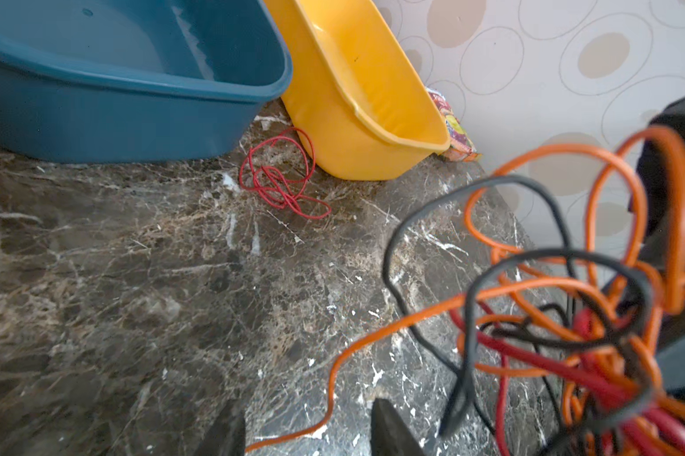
Pulling the blue tray located at (79,70) to centre it in the picture: is the leading edge its left or right side? Answer: Right
If you push the blue tray located at (79,70) toward the centre of the photo, on which side of it are you, right or left? Answer: Left
